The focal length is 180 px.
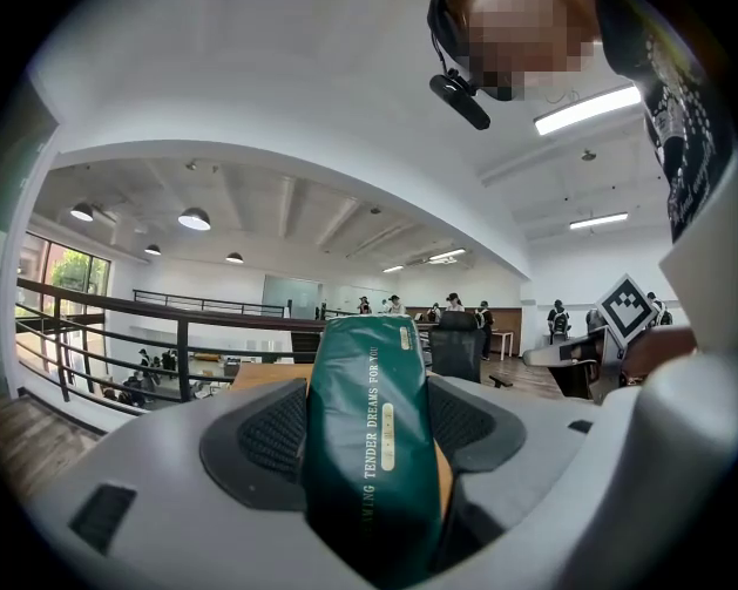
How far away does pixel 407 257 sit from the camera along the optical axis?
624.4cm

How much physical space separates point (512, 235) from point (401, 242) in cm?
314.8

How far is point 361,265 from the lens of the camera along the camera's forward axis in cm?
681.1

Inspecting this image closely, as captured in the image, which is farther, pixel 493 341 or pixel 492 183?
pixel 493 341

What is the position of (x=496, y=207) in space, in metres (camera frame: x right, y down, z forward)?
(2.478, -1.701, 2.791)

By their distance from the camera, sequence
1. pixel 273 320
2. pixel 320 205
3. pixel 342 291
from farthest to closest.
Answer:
pixel 342 291, pixel 320 205, pixel 273 320

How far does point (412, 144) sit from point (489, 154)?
1.484 meters

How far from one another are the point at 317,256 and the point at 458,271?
5085 mm

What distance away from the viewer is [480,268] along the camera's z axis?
4973mm

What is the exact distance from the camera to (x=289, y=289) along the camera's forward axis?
6198mm

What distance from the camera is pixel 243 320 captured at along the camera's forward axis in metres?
0.938

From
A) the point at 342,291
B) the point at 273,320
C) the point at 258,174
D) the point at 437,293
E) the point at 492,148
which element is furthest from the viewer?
the point at 342,291

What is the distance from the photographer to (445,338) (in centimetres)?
143.9

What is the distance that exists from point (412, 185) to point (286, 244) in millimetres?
5636

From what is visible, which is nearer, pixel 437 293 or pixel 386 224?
pixel 386 224

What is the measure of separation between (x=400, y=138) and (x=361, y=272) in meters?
5.272

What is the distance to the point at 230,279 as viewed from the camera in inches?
205.33

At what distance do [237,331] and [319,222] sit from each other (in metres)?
4.301

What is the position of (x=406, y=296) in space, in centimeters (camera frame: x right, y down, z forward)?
(150.0, 4.7, 698.0)

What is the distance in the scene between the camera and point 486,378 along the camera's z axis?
9.360 ft

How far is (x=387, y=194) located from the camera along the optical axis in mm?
1482

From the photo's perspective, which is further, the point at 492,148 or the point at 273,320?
the point at 492,148

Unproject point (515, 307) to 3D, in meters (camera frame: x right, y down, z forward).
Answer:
(4.092, 0.363, 4.130)
